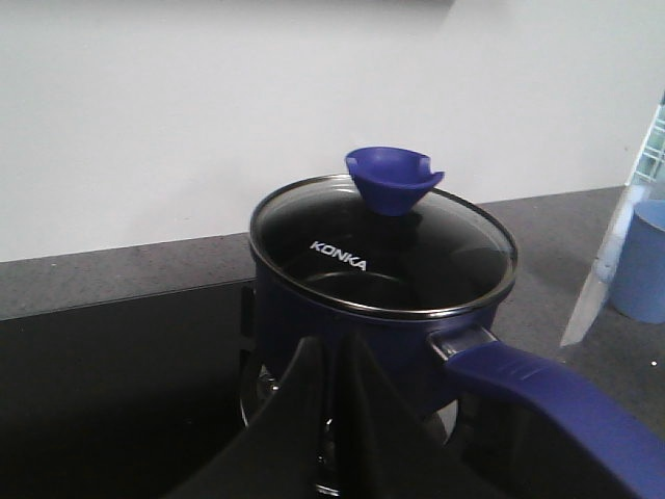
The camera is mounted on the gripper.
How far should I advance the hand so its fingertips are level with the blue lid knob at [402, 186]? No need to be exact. 17 cm
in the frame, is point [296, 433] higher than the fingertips No
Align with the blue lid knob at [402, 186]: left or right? Right
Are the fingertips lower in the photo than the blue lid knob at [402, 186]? Yes
